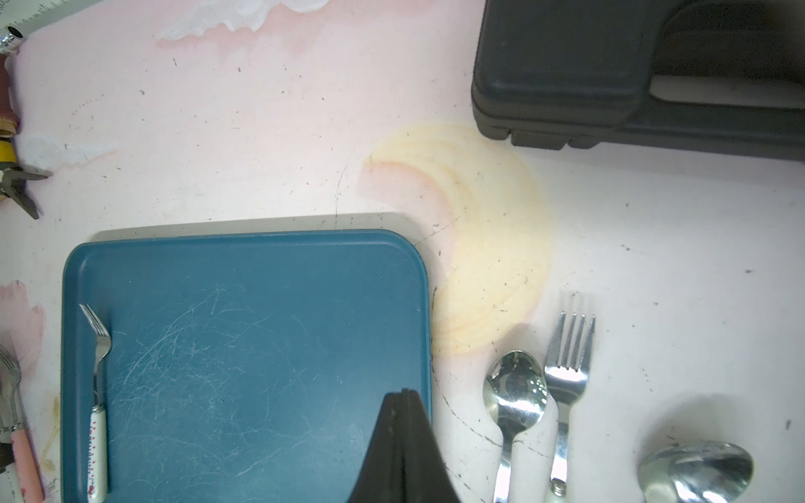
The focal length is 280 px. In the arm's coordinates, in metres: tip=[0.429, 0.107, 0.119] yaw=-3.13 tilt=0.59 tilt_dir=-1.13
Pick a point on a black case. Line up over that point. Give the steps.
Black case: pixel (568, 58)
Going straight down, the gripper lands at: (440, 338)
Error right in the image ≈ 0.063 m
Error up in the image ≈ 0.126 m
Image right, in the arm's axes = (cos(yaw), sin(yaw)) = (cos(-3.13), sin(-3.13)) = (-1.000, -0.012)
Image up, in the arm's axes = (-sin(yaw), cos(yaw)) = (0.012, -1.000)
Move = error right * image right + error up * image up = 0.063 * (-1.000, -0.012) + 0.126 * (0.012, -1.000) = (-0.061, -0.127) m
New position = tip + move = (0.429, 0.107) + (-0.061, -0.127) = (0.368, -0.020) m
Length of the move = sqrt((-0.061)^2 + (-0.127)^2) = 0.141 m
Lined up already (within 0.02 m)? 0.141 >= 0.02, so no
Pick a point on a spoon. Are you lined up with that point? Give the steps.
Spoon: pixel (515, 390)
Going straight down, the gripper lands at: (440, 338)
Error right in the image ≈ 0.045 m
Error up in the image ≈ -0.020 m
Image right, in the arm's axes = (cos(yaw), sin(yaw)) = (cos(-3.13), sin(-3.13)) = (-1.000, -0.012)
Image up, in the arm's axes = (-sin(yaw), cos(yaw)) = (0.012, -1.000)
Move = error right * image right + error up * image up = 0.045 * (-1.000, -0.012) + (-0.020) * (0.012, -1.000) = (-0.045, 0.019) m
New position = tip + move = (0.429, 0.107) + (-0.045, 0.019) = (0.384, 0.126) m
Length of the move = sqrt((-0.045)^2 + 0.019^2) = 0.049 m
Lined up (within 0.02 m)? 0.049 >= 0.02, so no
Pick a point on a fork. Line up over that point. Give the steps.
Fork: pixel (566, 364)
Going straight down, the gripper lands at: (440, 338)
Error right in the image ≈ 0.075 m
Error up in the image ≈ -0.009 m
Image right, in the arm's axes = (cos(yaw), sin(yaw)) = (cos(-3.13), sin(-3.13)) = (-1.000, -0.012)
Image up, in the arm's axes = (-sin(yaw), cos(yaw)) = (0.012, -1.000)
Move = error right * image right + error up * image up = 0.075 * (-1.000, -0.012) + (-0.009) * (0.012, -1.000) = (-0.075, 0.008) m
New position = tip + move = (0.429, 0.107) + (-0.075, 0.008) = (0.354, 0.115) m
Length of the move = sqrt((-0.075)^2 + 0.008^2) = 0.075 m
Lined up already (within 0.02 m)? 0.075 >= 0.02, so no
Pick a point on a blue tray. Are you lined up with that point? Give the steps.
Blue tray: pixel (269, 332)
Going straight down, the gripper lands at: (440, 338)
Error right in the image ≈ -0.138 m
Error up in the image ≈ -0.005 m (measured in the arm's xy plane; from this camera angle, the point appears above the landing spot)
Image right, in the arm's axes = (cos(yaw), sin(yaw)) = (cos(-3.13), sin(-3.13)) = (-1.000, -0.012)
Image up, in the arm's axes = (-sin(yaw), cos(yaw)) = (0.012, -1.000)
Move = error right * image right + error up * image up = -0.138 * (-1.000, -0.012) + (-0.005) * (0.012, -1.000) = (0.138, 0.007) m
New position = tip + move = (0.429, 0.107) + (0.138, 0.007) = (0.567, 0.114) m
Length of the move = sqrt(0.138^2 + 0.007^2) = 0.138 m
Lined up (within 0.02 m)? 0.138 >= 0.02, so no
